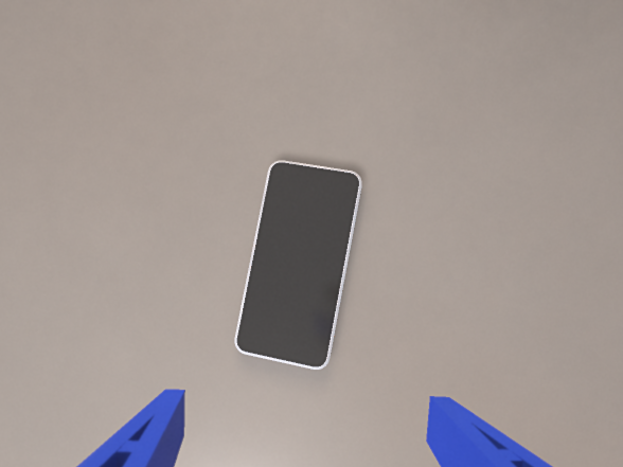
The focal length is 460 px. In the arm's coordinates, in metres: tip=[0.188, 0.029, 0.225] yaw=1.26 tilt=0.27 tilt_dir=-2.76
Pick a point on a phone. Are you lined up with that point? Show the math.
Phone: at (298, 264)
Going straight down, the gripper lands at: (335, 331)
Error right in the picture ≈ -0.027 m
Error up in the picture ≈ 0.048 m
Picture right, in the arm's axes = (cos(yaw), sin(yaw)) = (cos(1.26), sin(1.26)) = (0.306, 0.952)
Picture up, in the arm's axes = (-sin(yaw), cos(yaw)) = (-0.952, 0.306)
Move = error right × picture right + error up × picture up = -0.027 × (0.306, 0.952) + 0.048 × (-0.952, 0.306) = (-0.054, -0.011) m
Target = tip + move = (0.188, 0.029) + (-0.054, -0.011) = (0.134, 0.018) m
Length of the move = √((-0.054)² + (-0.011)²) = 0.055 m
Lined up (within 0.02 m)? 0.055 ≥ 0.02, so no
